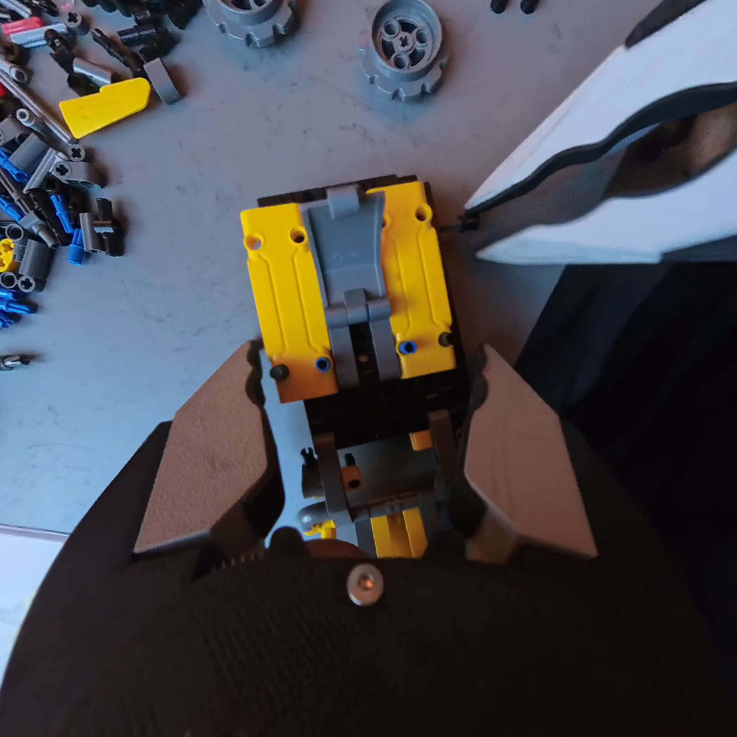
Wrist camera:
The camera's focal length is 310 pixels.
the point at column 299, row 192 vs the point at column 635, row 410 closest: The point at column 299, row 192
deeper of the point at column 713, row 324 and the point at column 3, row 326: The point at column 713, row 324
the point at column 721, row 606 camera distance: 6in
